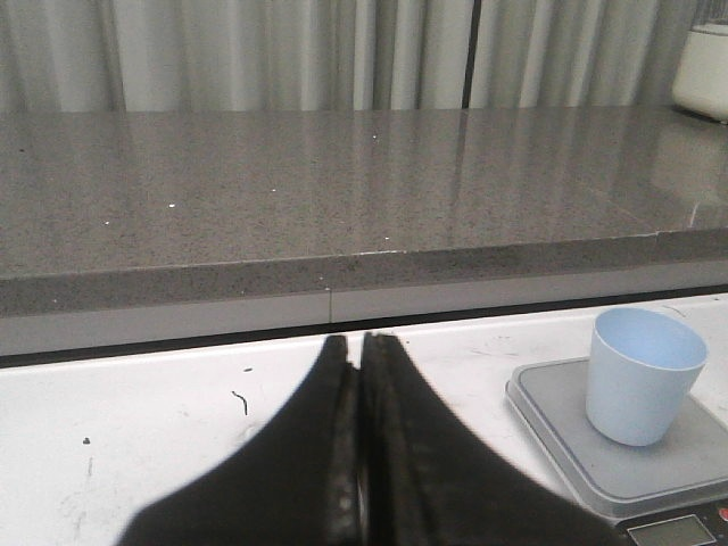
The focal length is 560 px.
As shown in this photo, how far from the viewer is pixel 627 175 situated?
814 mm

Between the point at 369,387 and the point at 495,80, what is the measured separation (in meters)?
1.204

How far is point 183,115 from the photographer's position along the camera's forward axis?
1.069 m

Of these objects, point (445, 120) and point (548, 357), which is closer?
point (548, 357)

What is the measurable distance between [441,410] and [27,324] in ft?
1.801

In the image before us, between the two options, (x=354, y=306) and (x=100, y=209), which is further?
(x=100, y=209)

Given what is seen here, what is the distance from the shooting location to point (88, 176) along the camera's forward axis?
2.435 feet

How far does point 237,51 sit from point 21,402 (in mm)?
765

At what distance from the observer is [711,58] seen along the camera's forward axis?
3.674 ft

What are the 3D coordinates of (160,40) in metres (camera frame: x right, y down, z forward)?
(-0.383, -0.390, 1.056)

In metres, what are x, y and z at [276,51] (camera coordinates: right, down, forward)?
(-0.175, -0.391, 1.117)

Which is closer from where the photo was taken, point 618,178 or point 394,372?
point 394,372

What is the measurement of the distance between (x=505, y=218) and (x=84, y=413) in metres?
0.476

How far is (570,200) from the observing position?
71.7 centimetres

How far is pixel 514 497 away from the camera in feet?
0.212

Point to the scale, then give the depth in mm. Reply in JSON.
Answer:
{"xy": [569, 438], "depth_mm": 424}

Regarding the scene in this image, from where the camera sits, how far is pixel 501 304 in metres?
0.642

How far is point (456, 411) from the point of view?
502mm

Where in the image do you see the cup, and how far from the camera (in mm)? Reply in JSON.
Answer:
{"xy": [643, 377], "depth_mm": 379}
